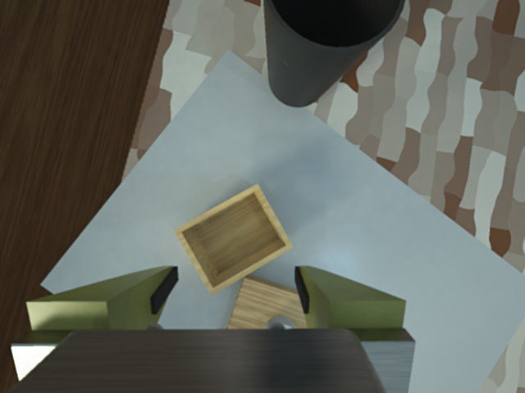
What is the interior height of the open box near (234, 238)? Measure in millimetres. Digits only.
38
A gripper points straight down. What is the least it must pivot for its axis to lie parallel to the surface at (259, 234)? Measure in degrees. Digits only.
90
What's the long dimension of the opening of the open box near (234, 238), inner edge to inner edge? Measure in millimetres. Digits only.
70
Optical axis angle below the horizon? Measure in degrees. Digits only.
86
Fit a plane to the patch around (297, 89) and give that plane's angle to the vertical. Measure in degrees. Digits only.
7
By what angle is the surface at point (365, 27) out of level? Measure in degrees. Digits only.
83
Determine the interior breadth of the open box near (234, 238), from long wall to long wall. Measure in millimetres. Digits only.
53
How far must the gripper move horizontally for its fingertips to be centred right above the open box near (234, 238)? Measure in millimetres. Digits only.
9
